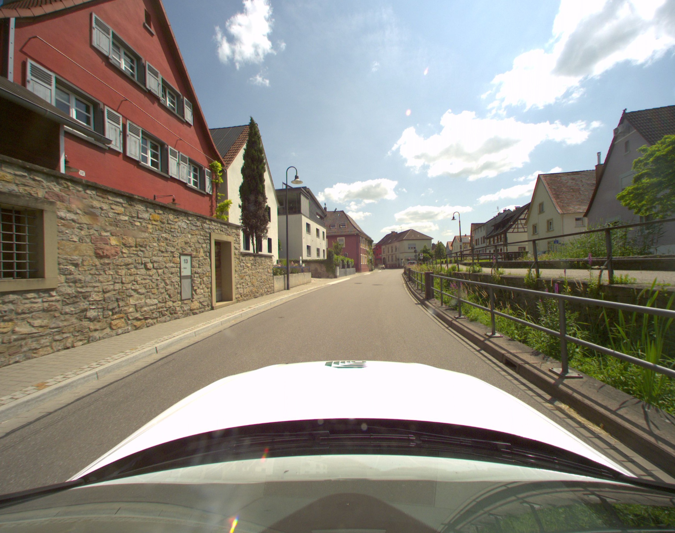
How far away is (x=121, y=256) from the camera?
17.0ft

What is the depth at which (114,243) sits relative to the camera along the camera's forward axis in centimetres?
503

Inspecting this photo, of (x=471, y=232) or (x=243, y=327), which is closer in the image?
(x=243, y=327)

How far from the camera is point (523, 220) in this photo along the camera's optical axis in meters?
47.4

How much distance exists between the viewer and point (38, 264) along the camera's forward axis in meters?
4.02

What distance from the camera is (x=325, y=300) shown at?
35.0ft

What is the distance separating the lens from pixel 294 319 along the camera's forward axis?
7.06 metres

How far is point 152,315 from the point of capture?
5.88 metres

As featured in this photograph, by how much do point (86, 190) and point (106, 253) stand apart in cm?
116

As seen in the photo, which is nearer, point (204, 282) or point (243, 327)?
point (243, 327)

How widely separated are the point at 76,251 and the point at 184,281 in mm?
2577

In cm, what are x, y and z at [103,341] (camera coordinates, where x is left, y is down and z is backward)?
(442, 139, -468)

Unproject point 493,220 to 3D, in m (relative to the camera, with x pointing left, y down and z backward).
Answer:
(-35.14, -10.19, -58.82)

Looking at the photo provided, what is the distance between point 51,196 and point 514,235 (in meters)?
57.5

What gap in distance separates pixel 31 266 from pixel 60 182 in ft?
4.62

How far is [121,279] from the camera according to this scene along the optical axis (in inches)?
203

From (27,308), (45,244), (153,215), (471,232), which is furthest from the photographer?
(471,232)

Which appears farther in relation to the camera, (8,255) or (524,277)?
(524,277)

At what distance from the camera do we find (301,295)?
12.5 meters

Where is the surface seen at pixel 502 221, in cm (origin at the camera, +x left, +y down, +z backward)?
(-3233, -868, -5098)

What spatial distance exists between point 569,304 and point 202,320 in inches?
326

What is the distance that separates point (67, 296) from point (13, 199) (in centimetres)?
158

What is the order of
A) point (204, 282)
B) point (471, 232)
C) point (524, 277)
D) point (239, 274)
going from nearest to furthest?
point (524, 277) → point (204, 282) → point (239, 274) → point (471, 232)
